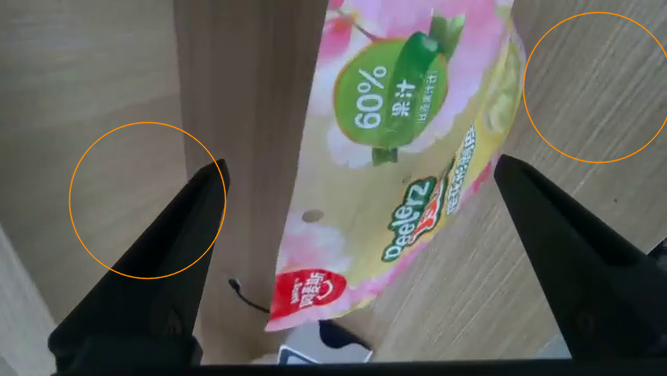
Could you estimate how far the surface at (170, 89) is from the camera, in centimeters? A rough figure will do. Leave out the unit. 35
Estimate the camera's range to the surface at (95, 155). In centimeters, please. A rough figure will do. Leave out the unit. 31
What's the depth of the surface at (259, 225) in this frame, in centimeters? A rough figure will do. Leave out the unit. 45
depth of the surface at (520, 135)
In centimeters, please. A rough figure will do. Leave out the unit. 25
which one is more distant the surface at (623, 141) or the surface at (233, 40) surface at (233, 40)
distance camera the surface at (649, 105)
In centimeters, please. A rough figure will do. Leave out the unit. 20
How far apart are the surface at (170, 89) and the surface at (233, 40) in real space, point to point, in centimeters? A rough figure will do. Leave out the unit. 8
